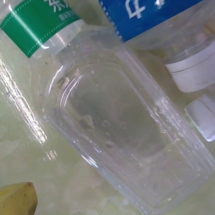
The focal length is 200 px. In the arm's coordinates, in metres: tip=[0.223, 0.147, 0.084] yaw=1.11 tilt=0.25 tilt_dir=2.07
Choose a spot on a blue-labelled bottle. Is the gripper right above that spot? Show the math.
Blue-labelled bottle: at (163, 4)
Where the gripper would land: (122, 135)
Offset right in the image ≈ 0.015 m
Offset up in the image ≈ 0.080 m
Image right, in the arm's axes = (cos(yaw), sin(yaw)) = (cos(1.11), sin(1.11)) = (0.445, 0.896)
Image up, in the arm's axes = (-sin(yaw), cos(yaw)) = (-0.896, 0.445)
Move = offset right × image right + offset up × image up = 0.015 × (0.445, 0.896) + 0.080 × (-0.896, 0.445) = (-0.065, 0.049) m
Target = tip + move = (0.223, 0.147) + (-0.065, 0.049) = (0.158, 0.196) m
Length of the move = √((-0.065)² + 0.049²) = 0.081 m
Lined up (within 0.02 m)? 0.081 ≥ 0.02, so no
